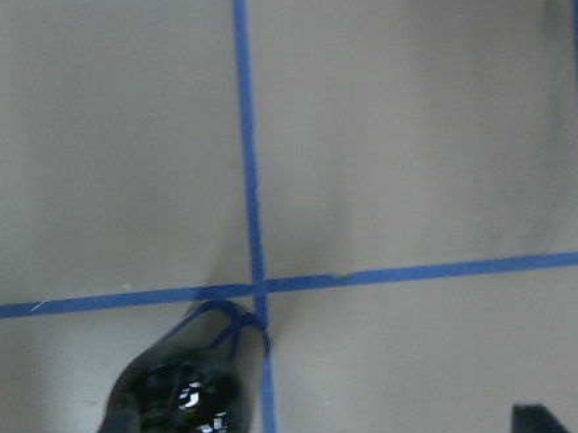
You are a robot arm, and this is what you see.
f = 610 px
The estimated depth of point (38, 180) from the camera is 0.45 m.
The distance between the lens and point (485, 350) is 0.44 m.
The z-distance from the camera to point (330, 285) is 0.44 m.
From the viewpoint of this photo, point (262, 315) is 0.45 m away.
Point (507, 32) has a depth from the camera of 0.43 m.
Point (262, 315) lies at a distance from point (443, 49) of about 0.23 m.
